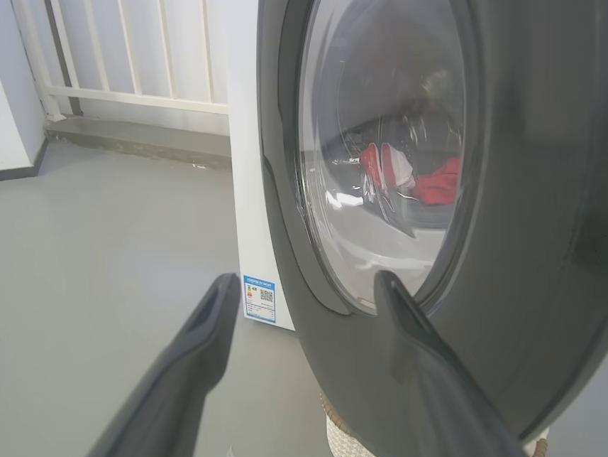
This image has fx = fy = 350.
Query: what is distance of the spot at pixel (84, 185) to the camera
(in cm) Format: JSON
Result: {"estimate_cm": 141.6}
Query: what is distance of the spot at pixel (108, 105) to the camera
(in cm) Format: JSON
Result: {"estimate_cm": 173.5}
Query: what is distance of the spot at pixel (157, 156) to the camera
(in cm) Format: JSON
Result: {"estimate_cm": 163.6}
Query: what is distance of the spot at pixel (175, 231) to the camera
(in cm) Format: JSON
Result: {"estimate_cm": 111.4}
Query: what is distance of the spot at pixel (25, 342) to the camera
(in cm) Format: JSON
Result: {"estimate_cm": 69.7}
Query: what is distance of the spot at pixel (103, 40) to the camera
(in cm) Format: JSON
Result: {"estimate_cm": 146.2}
